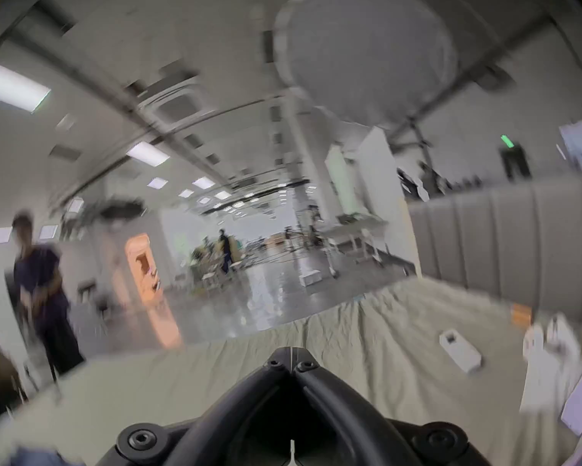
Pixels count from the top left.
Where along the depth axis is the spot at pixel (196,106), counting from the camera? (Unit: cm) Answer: Around 302.3 cm
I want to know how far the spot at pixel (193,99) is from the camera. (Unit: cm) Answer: Around 282.3 cm
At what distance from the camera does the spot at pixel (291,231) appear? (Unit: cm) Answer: Around 694.6 cm
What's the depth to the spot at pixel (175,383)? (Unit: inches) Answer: Around 20.7 in
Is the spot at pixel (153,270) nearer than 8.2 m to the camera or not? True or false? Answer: True
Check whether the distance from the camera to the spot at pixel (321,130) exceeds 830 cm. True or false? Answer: False
